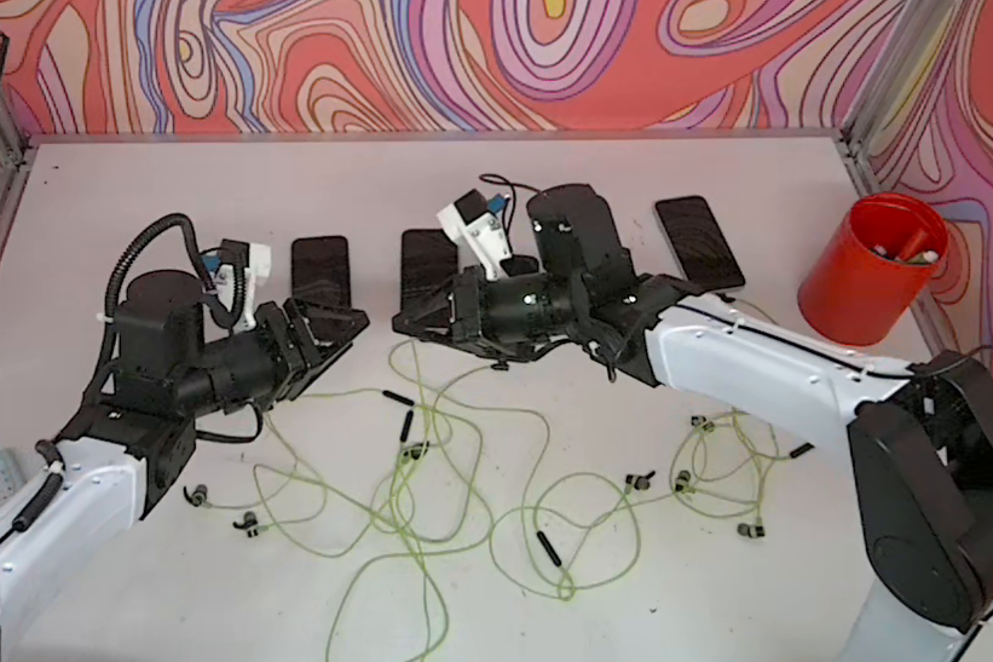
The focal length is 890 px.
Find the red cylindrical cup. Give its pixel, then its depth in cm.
(885, 249), 101.3 cm
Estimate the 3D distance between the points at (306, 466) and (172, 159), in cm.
52.6
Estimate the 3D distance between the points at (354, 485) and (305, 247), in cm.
32.7
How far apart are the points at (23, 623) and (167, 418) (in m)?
0.203
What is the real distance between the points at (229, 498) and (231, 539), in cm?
4.2
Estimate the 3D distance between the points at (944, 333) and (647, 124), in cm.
45.2
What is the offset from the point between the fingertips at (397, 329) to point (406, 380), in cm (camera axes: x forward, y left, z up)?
14.3, -1.1, -7.3
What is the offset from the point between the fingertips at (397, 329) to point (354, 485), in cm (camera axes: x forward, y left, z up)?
7.2, 4.3, -16.8
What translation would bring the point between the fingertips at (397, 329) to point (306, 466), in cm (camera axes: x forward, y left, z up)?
8.5, 9.4, -15.2
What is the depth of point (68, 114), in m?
1.239
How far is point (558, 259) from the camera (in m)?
0.727
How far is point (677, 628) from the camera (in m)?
0.831
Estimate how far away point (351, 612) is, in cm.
83.6
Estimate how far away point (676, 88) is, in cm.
121.4
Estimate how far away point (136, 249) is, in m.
0.645
